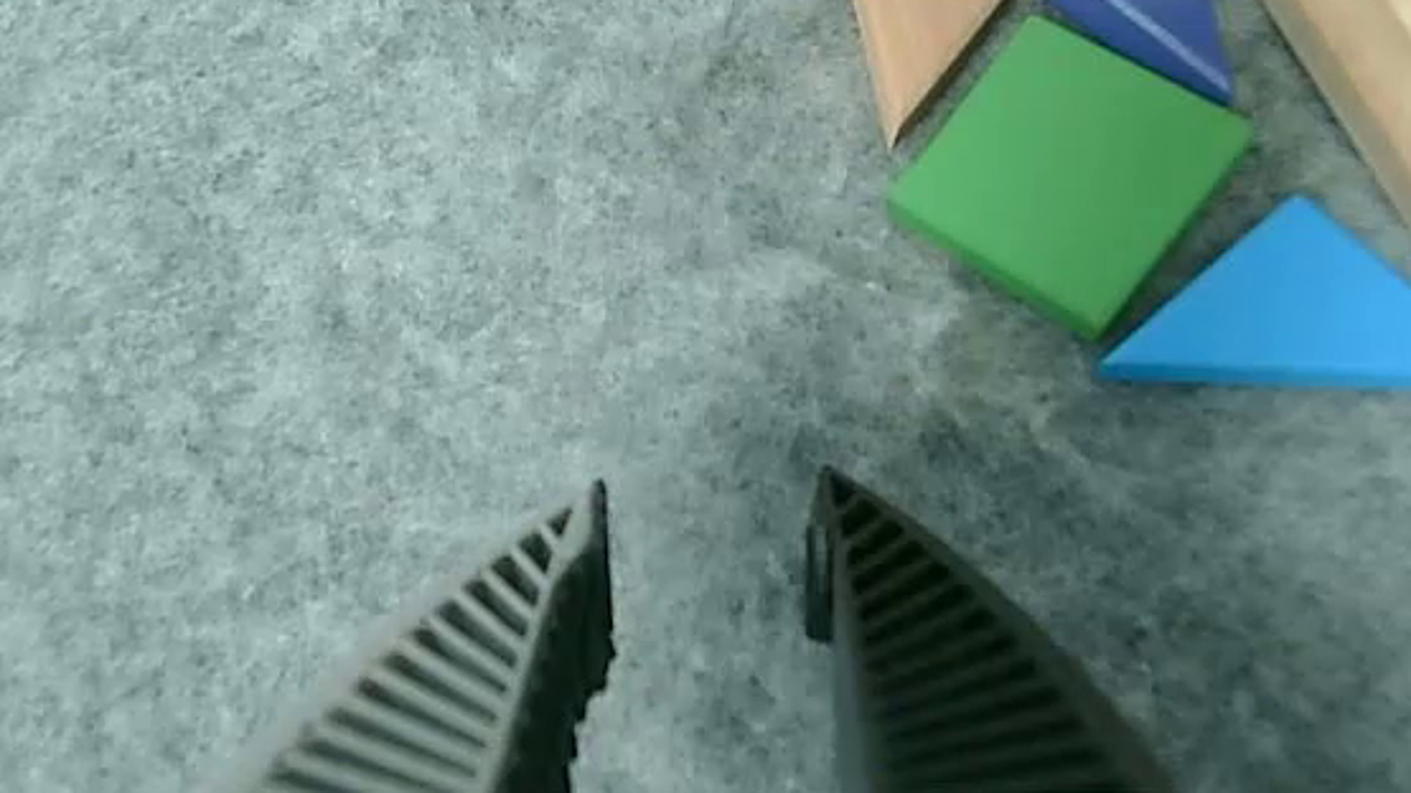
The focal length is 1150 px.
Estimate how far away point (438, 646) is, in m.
0.100
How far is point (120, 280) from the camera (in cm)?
18.3
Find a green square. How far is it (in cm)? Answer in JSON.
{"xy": [1071, 166], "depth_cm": 14.8}
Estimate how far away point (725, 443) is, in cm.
15.9
